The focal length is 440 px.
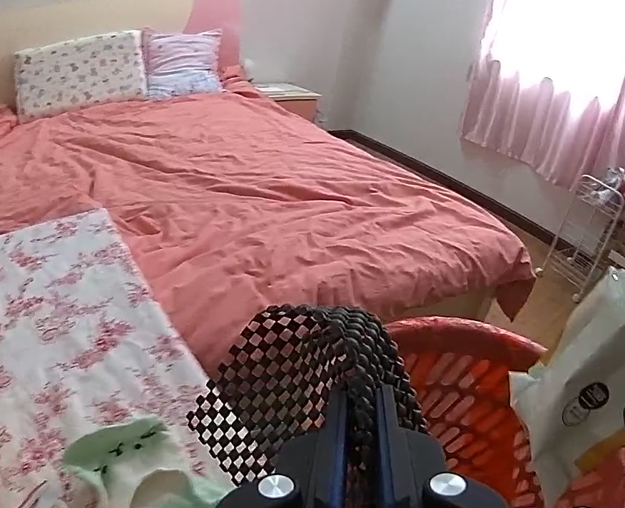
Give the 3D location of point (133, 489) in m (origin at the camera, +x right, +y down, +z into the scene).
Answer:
(-0.103, 0.126, 0.204)

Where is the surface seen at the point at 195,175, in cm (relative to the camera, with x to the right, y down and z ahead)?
(-35.2, -23.5, 127.4)

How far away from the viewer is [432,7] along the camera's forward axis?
2569 millimetres

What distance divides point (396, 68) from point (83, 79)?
208.0cm

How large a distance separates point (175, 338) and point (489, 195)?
2.592 meters

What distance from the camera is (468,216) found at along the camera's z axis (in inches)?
47.90

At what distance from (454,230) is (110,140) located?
1229 millimetres

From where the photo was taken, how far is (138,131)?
160.6 cm

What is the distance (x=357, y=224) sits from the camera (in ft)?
3.555

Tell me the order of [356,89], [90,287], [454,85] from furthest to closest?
[356,89]
[454,85]
[90,287]

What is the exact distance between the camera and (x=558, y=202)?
2213mm

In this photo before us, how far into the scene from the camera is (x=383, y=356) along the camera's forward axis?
134mm

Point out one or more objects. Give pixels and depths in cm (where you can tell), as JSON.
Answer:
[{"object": "folded black open-weave mesh mat", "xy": [295, 391]}, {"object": "coral-covered bed", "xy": [237, 198], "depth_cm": 116.8}, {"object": "pale green sock", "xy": [130, 466], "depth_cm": 21.9}]

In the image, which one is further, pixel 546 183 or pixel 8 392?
pixel 546 183

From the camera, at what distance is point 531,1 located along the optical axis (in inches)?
78.65

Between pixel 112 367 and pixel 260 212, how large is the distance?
0.826 m

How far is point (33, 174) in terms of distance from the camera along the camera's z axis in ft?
3.917

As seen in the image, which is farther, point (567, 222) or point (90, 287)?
point (567, 222)
